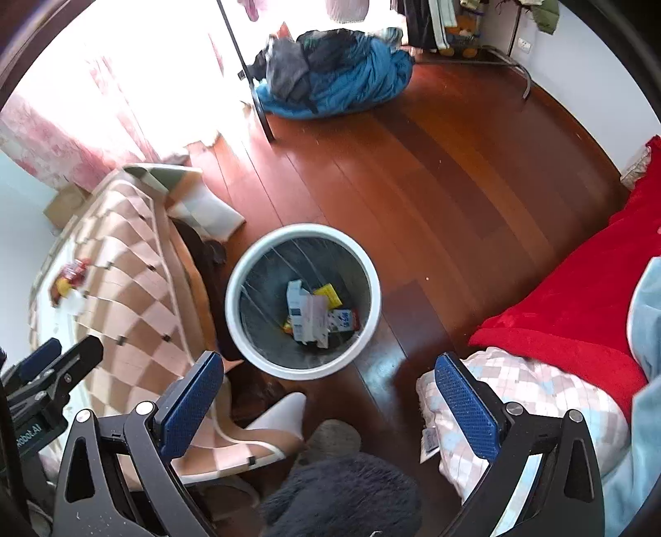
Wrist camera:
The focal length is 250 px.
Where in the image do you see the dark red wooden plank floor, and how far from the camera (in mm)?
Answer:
434,198, 695 mm
